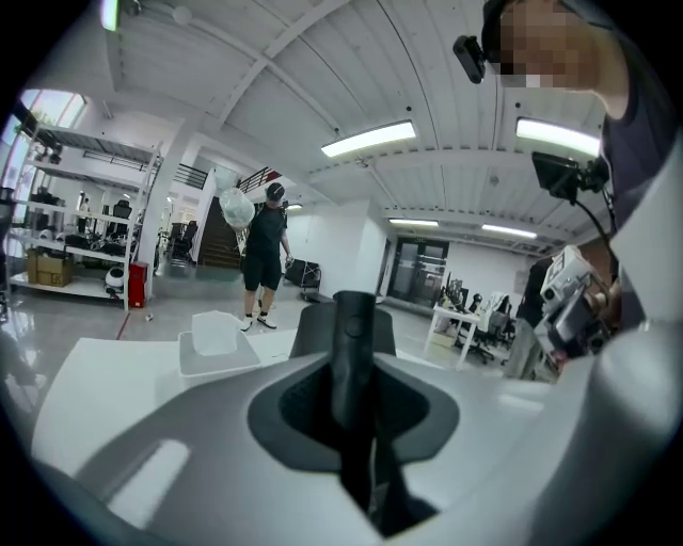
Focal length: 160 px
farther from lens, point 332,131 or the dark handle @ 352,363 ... point 332,131
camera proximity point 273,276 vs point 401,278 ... point 273,276
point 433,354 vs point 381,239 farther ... point 381,239
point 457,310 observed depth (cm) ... 193
